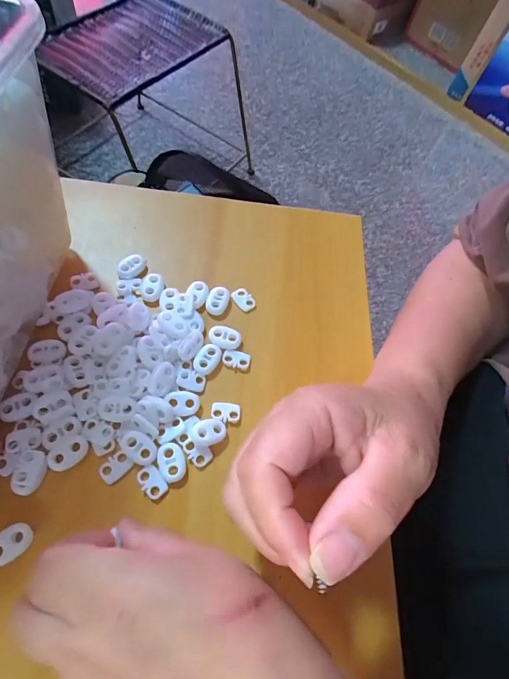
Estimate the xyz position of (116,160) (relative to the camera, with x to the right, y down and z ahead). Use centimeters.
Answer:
(-40.9, -52.9, 114.3)

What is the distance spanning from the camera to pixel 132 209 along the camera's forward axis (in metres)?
0.331

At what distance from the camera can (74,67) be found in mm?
810

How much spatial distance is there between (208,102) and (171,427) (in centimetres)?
140.8

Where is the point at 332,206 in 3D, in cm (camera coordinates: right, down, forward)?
(22.3, -37.9, 110.0)

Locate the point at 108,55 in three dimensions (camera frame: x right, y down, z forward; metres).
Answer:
(-0.315, -0.614, 0.835)

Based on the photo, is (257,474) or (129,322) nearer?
(257,474)

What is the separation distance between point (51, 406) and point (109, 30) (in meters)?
1.050

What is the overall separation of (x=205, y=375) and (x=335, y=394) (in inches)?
4.33

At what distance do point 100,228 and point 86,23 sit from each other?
926mm

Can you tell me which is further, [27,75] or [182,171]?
[182,171]

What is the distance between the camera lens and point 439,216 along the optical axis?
1.135 meters

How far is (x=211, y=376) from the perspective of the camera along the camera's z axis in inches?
10.04

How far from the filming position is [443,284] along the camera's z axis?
287mm

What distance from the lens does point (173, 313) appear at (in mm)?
260

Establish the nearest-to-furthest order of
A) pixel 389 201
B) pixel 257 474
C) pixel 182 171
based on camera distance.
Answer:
pixel 257 474
pixel 182 171
pixel 389 201

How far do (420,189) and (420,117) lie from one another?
1.218 ft

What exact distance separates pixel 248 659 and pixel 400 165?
4.386 feet

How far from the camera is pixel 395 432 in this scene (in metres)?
0.157

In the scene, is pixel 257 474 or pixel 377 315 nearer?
pixel 257 474

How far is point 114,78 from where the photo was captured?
0.798 metres

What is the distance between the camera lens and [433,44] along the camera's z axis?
1.564 m

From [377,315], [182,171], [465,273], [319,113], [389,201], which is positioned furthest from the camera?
[319,113]
